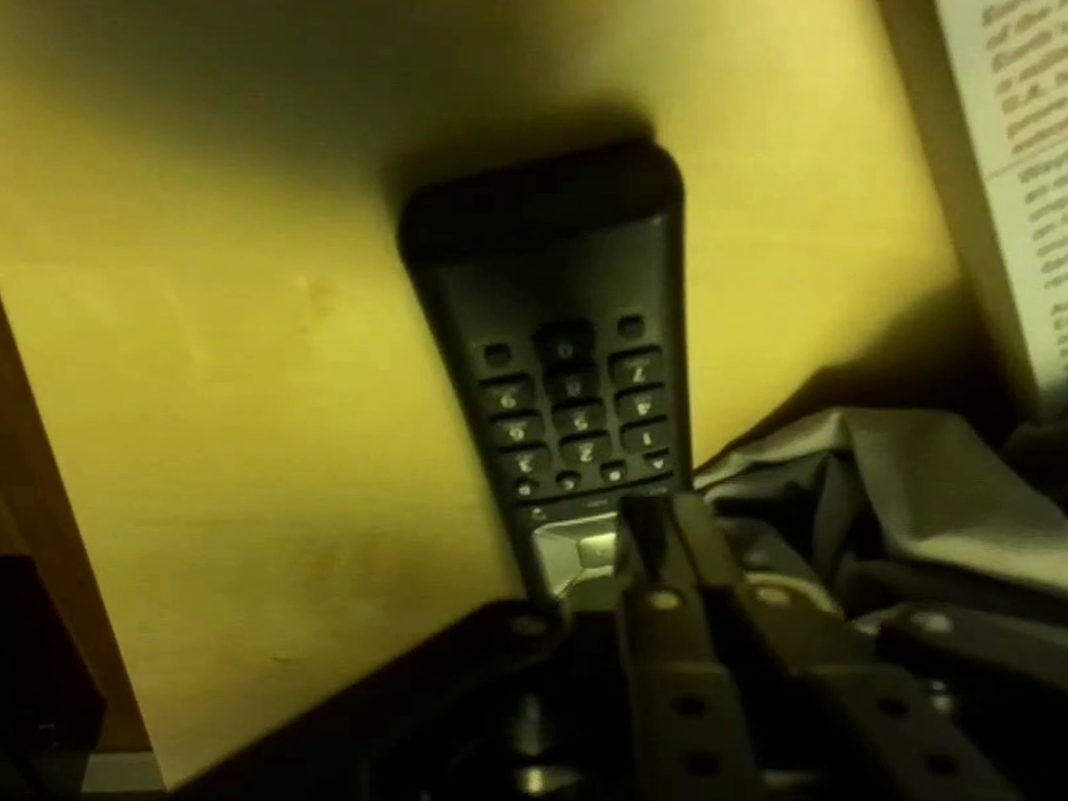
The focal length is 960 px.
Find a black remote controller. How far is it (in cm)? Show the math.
Location: (570, 299)
Endpoints: (459, 400), (684, 340)
Span in the image = √((684 - 459)² + (400 - 340)²) = 233 px
True span ≈ 4.6 cm
Depth = focal length · true span / span in the image = 960 · 4.6 / 233 = 19.0 cm
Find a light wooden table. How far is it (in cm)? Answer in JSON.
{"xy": [211, 533], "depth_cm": 25.9}
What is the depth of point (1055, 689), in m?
0.106
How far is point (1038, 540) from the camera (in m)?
0.189
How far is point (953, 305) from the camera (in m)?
0.216
